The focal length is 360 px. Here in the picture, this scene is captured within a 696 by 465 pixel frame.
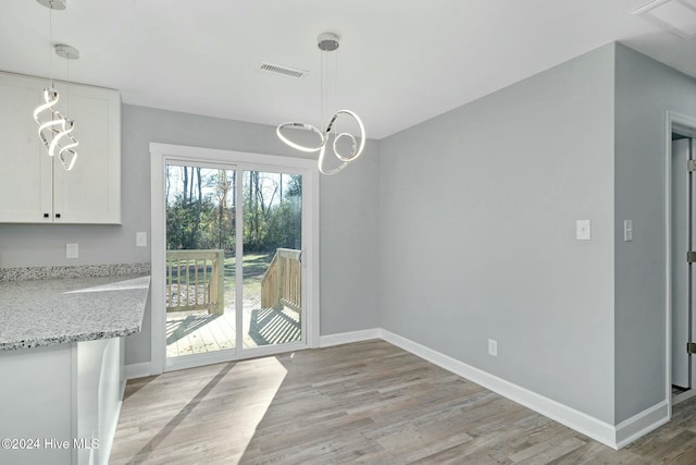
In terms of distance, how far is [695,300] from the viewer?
9.68 feet

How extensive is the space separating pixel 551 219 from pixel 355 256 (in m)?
2.32

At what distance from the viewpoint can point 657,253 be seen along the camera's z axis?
248 cm

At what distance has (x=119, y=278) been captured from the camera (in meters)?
3.07

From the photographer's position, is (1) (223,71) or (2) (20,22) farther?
(1) (223,71)

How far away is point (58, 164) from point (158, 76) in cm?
102

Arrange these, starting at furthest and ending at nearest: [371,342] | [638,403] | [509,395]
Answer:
[371,342], [509,395], [638,403]

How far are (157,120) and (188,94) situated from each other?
571mm

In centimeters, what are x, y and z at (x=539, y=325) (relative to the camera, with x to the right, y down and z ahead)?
(141, 68, 268)

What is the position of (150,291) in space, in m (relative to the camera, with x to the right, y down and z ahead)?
(-1.83, 0.54, 3.36)

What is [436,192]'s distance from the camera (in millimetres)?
3682

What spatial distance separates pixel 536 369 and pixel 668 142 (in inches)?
72.8

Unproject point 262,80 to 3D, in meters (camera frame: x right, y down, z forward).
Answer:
(-0.66, -1.17, 2.80)

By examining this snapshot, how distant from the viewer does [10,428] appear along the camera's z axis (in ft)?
4.06

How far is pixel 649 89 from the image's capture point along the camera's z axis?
2441mm

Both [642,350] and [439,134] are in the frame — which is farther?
[439,134]

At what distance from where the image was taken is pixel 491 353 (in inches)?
121

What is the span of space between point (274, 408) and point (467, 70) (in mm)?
2865

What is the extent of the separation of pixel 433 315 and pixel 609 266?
1.76 meters

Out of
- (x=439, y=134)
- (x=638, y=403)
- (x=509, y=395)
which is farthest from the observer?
(x=439, y=134)

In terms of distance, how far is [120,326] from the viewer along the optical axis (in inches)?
55.7

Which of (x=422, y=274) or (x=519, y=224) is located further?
(x=422, y=274)

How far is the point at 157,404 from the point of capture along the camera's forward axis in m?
2.77
